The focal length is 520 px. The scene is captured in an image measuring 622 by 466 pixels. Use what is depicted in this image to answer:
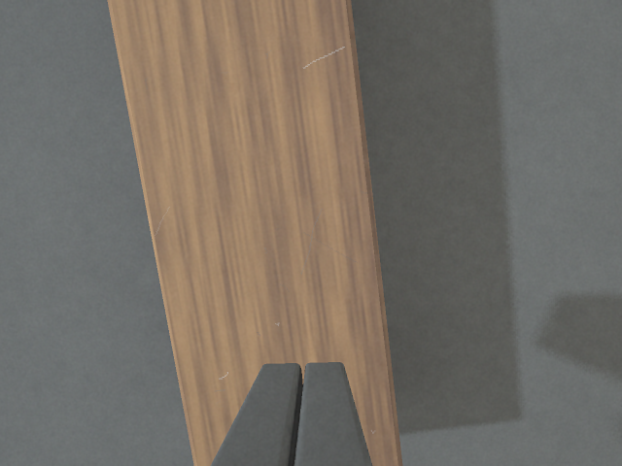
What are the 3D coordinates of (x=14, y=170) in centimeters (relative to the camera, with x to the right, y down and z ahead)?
(-8.7, -1.8, 15.8)

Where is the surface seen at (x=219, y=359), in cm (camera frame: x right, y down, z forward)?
(-2.2, 3.1, 12.9)

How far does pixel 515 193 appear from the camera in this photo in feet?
0.497

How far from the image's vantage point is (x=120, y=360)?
16.6cm

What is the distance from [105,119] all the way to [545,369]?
0.154m

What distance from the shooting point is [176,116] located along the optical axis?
0.120 m

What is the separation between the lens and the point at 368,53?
0.482 ft

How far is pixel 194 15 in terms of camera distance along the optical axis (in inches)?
4.56

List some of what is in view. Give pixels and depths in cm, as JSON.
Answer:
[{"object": "block", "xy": [258, 201], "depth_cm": 12.2}]

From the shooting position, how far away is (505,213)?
153 mm

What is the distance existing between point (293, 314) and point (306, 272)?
11mm

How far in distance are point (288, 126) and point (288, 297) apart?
0.040m

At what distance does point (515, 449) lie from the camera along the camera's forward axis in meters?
0.165

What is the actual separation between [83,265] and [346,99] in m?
0.097

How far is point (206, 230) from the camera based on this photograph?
0.124 meters
